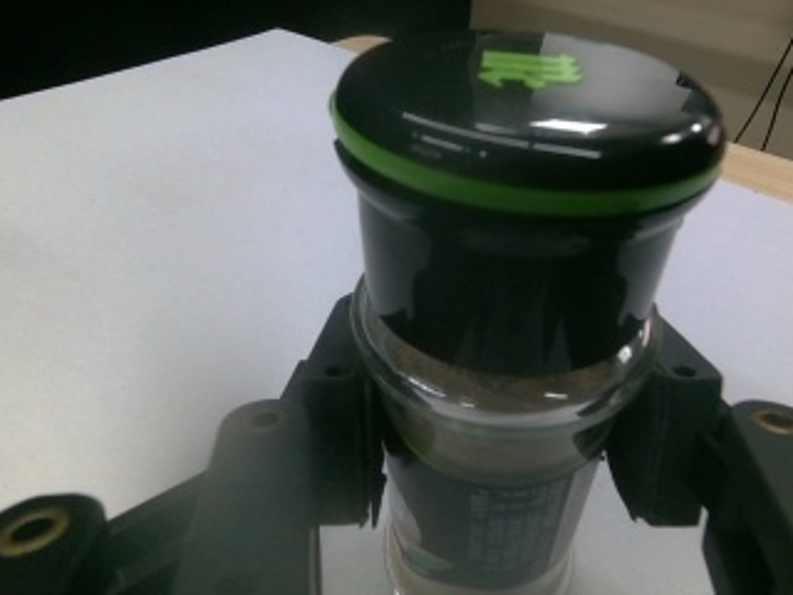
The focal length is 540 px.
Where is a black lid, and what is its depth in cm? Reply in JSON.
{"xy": [516, 122], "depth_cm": 4.0}
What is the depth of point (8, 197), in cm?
25.4
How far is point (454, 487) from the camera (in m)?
0.065
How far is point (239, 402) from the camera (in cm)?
16.6
